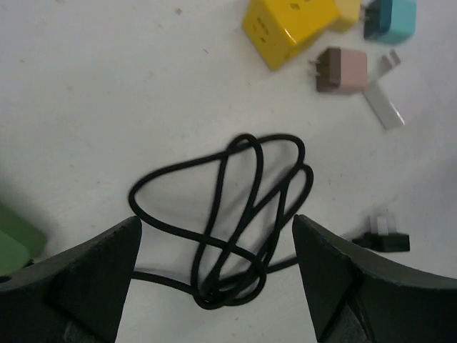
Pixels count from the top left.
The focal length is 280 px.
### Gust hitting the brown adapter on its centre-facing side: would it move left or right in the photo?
right

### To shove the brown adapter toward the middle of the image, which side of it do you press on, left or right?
right

